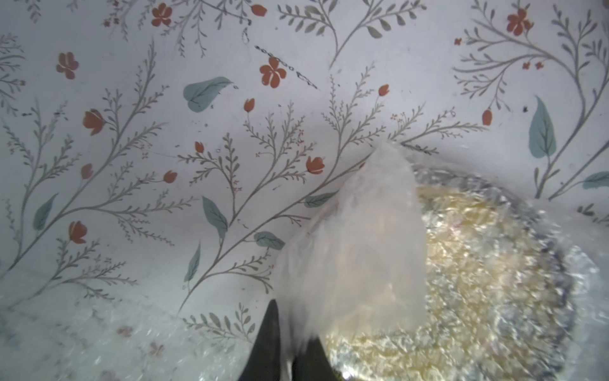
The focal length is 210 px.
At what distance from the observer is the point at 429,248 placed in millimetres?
120

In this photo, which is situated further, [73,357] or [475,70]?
[73,357]

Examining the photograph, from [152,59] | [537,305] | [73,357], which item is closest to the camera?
[537,305]

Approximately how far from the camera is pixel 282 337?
0.074m

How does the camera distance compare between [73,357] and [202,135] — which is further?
[73,357]

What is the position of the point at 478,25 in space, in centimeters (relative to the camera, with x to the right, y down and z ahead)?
(10.4, -8.4, 11.7)

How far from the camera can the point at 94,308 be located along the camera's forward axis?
15.6 cm

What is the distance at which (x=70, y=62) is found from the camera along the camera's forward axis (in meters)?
0.145

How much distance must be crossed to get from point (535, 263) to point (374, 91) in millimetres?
121

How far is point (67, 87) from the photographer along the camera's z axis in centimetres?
14.6

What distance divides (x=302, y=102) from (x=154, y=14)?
109 millimetres

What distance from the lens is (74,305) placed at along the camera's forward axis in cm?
15.7

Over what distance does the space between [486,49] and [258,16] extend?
0.131 m

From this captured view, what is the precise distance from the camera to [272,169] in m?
0.135

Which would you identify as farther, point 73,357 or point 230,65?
point 73,357

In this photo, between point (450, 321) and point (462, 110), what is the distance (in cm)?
11.1

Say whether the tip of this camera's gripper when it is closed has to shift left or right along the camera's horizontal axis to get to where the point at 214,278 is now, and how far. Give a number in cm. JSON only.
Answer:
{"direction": "left", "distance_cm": 5.1}

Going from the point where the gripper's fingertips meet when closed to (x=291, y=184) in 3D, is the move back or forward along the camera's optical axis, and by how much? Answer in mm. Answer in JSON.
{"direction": "forward", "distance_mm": 39}

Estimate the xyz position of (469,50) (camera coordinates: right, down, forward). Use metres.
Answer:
(0.100, -0.072, 0.118)

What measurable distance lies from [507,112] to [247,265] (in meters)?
0.174

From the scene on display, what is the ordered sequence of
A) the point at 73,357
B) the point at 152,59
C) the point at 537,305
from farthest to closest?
1. the point at 73,357
2. the point at 152,59
3. the point at 537,305

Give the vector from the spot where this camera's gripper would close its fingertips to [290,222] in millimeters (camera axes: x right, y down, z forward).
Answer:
(0, -30, 40)

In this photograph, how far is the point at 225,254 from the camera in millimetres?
141

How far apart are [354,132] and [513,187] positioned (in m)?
0.092

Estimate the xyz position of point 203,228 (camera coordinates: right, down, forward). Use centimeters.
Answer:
(-5.7, 2.5, 14.2)

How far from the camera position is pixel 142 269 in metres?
0.149

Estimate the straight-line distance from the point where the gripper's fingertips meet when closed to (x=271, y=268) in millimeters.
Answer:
45
